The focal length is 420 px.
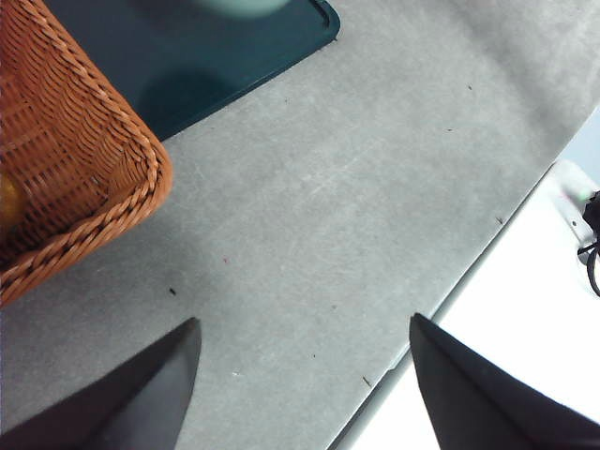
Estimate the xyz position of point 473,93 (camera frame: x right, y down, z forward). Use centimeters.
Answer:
(18.8, -15.0, 48.3)

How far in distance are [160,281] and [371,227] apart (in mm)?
181

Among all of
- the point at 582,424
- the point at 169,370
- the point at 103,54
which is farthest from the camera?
the point at 103,54

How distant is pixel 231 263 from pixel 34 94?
0.584 ft

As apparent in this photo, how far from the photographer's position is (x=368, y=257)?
363 mm

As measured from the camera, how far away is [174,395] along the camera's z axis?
102 millimetres

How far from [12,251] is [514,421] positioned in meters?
0.29

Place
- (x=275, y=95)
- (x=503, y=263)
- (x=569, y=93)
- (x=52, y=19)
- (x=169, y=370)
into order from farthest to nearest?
(x=569, y=93) > (x=503, y=263) > (x=275, y=95) > (x=52, y=19) > (x=169, y=370)

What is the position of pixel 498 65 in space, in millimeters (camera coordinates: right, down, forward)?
(231, -194, 516)

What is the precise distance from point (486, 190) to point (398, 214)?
0.11 meters

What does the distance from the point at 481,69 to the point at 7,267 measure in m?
0.50

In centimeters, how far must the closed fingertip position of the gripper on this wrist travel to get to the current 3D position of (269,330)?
19.8

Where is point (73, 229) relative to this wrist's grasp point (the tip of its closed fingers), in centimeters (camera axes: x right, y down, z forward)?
(-13.1, -2.8, 11.5)

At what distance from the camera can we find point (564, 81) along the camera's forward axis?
1.822 ft

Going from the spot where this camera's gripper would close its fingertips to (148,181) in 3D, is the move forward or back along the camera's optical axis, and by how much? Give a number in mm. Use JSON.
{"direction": "forward", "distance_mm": 132}

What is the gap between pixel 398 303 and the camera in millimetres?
359

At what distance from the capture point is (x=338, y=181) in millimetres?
379

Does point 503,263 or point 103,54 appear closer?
point 103,54

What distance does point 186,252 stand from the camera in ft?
1.02

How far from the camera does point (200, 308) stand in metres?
0.30

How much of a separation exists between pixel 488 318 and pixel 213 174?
0.892ft

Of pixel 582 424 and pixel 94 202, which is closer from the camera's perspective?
pixel 582 424

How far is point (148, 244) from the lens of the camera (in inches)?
11.95

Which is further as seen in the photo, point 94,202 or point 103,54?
point 103,54

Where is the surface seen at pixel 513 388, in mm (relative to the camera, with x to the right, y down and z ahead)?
(39, 31, 82)

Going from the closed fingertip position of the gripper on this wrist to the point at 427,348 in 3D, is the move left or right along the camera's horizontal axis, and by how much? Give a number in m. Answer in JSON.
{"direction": "right", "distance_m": 0.028}

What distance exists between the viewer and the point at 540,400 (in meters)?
0.08
